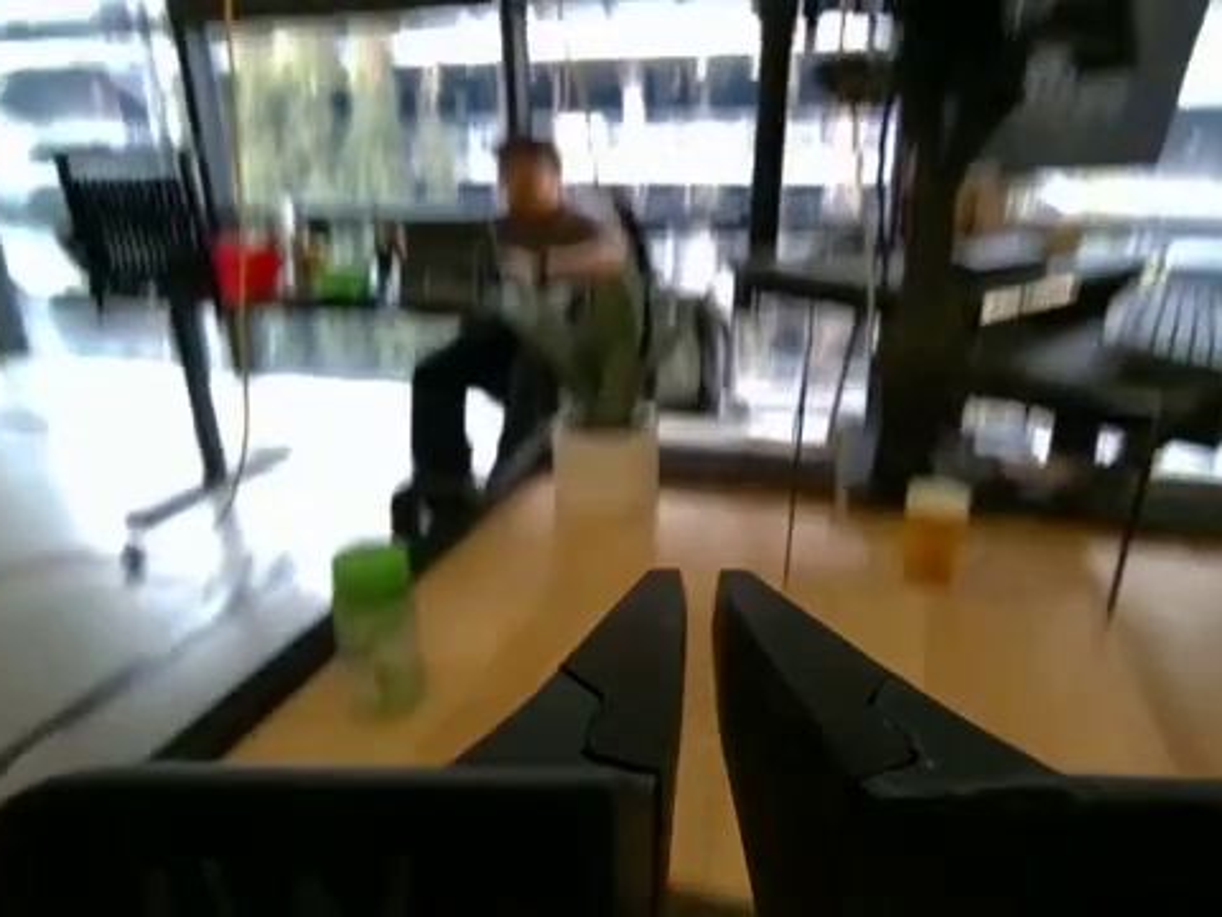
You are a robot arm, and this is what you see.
<question>Do you know how wide the green-capped bottle is (metres)?</question>
<answer>Approximately 0.043 m.</answer>
<question>what depth is the green-capped bottle at
(Unit: metres)</question>
<answer>Approximately 0.466 m.</answer>
<question>So how long's the green-capped bottle (metres)?</question>
<answer>Approximately 0.102 m.</answer>
